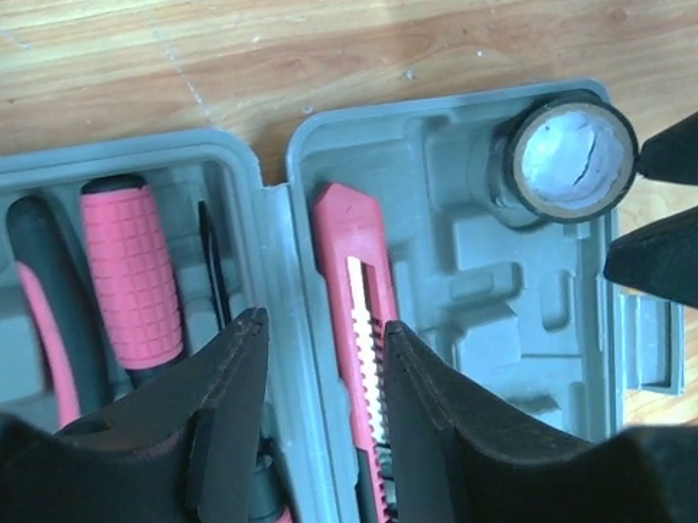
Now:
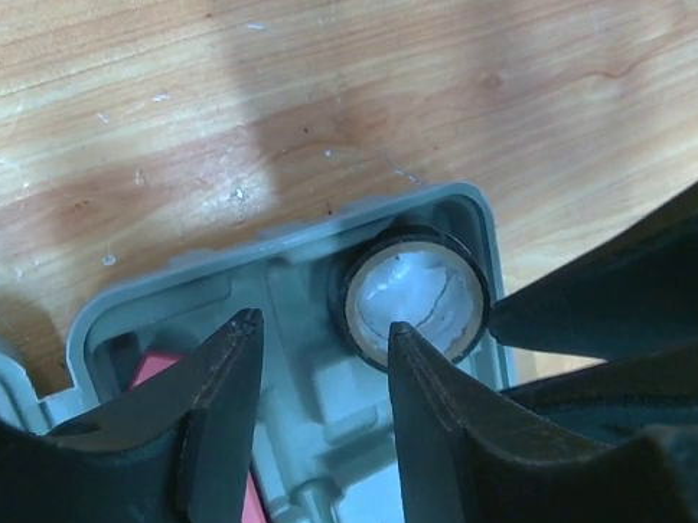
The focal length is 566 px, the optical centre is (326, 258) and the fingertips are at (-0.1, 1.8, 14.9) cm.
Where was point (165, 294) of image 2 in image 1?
[359, 126]
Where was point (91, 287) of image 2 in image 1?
[297, 122]
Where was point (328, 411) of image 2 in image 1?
[460, 262]
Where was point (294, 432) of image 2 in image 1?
[426, 281]
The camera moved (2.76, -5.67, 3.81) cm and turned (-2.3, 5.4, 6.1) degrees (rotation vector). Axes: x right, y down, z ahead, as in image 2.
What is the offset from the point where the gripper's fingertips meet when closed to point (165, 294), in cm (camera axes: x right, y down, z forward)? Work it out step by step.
In image 1: (359, 126)
Lens distortion: small
Corrected for the turn = (359, 126) rotated by (2.3, -5.4, -6.1) degrees = (290, 102)
Shift in y = 102 − 294 = -192 px
Pixels from centre = 102 − 258 = -156 px
Depth = (focal length × move down − pixels from centre × move ahead) ÷ shift = (566 × (-5.67) − (-156) × 3.81) ÷ (-192) = (-3209.22 − (-594.36)) ÷ (-192) = -2614.86 ÷ (-192) = 13.6 cm
Right of the camera = (x − centre x) × depth ÷ focal length = (165 − 326) × 13.6 ÷ 566 = -3.9 cm
Down from the camera = (y − centre y) × depth ÷ focal length = (294 − 258) × 13.6 ÷ 566 = 0.9 cm
Offset = (right, down, depth) − fingertips = (-3.9, 0.9, 13.6) − (-0.1, 1.8, 14.9) = (-3.8, -0.9, -1.3) cm
Would the fingertips close on that exact spot? maybe
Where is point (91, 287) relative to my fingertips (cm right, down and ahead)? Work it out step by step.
In image 1: (297, 122)
Lens distortion: small
Corrected for the turn = (297, 122) rotated by (2.3, -5.4, -6.1) degrees = (227, 103)
Shift in y = 103 − 287 = -184 px
Pixels from centre = 103 − 258 = -155 px
Depth = (focal length × move down − pixels from centre × move ahead) ÷ shift = (566 × (-5.67) − (-155) × 3.81) ÷ (-184) = (-3209.22 − (-590.55)) ÷ (-184) = -2618.67 ÷ (-184) = 14.2 cm
Right of the camera = (x − centre x) × depth ÷ focal length = (91 − 326) × 14.2 ÷ 566 = -5.9 cm
Down from the camera = (y − centre y) × depth ÷ focal length = (287 − 258) × 14.2 ÷ 566 = 0.7 cm
Offset = (right, down, depth) − fingertips = (-5.9, 0.7, 14.2) − (-0.1, 1.8, 14.9) = (-5.8, -1.1, -0.7) cm
Would the fingertips close on that exact spot? no
